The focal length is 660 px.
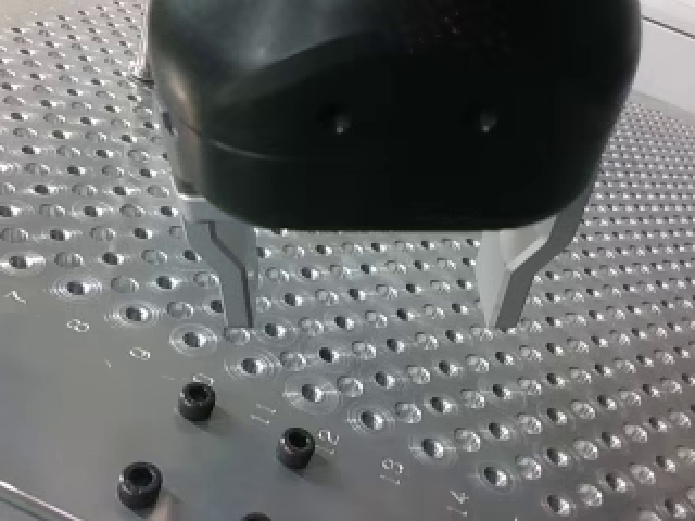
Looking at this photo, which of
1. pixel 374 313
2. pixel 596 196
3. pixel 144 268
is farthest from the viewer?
pixel 596 196

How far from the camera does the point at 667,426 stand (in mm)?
248

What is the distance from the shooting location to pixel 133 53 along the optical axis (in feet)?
1.220

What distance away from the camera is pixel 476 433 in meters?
0.210

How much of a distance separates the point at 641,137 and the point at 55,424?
1.795 feet

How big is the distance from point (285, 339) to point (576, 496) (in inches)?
4.01

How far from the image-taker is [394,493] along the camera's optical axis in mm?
179

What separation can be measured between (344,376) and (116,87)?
0.205 m

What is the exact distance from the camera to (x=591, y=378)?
0.256 meters

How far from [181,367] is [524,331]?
14.3 centimetres

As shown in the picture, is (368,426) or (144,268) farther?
(144,268)

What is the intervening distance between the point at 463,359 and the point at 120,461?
128mm

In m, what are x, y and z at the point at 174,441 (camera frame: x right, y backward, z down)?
(-0.045, -0.169, 0.047)

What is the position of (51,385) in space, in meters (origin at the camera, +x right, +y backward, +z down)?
(-0.078, -0.171, 0.033)

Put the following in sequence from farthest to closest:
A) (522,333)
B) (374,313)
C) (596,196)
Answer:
(596,196)
(522,333)
(374,313)

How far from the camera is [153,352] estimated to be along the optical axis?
0.193 m

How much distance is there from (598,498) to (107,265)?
0.173 m

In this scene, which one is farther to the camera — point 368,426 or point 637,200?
point 637,200

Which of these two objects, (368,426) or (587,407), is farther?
(587,407)

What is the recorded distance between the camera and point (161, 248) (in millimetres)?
235

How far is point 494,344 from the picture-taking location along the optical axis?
25.4 centimetres

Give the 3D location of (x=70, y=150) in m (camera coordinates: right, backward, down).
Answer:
(-0.114, -0.270, -0.045)

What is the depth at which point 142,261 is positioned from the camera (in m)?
0.225
